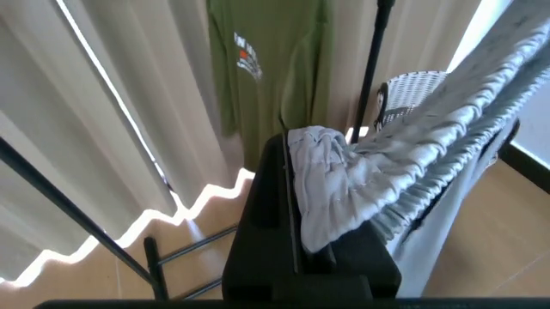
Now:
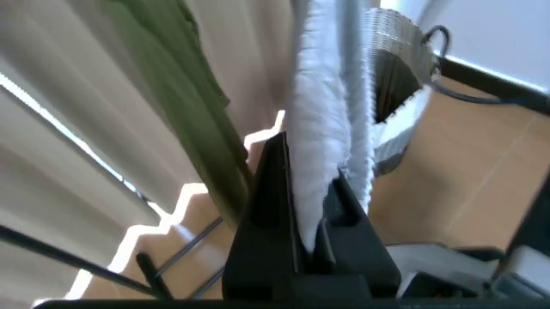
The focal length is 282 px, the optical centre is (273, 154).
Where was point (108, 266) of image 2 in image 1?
[117, 240]
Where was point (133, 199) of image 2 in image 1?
[159, 183]
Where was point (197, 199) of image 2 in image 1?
[215, 202]
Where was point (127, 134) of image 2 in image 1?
[175, 124]
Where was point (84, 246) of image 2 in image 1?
[102, 214]
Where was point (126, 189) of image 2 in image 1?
[156, 171]
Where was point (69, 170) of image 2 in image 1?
[114, 142]
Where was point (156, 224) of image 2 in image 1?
[172, 214]
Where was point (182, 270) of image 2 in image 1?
[182, 266]
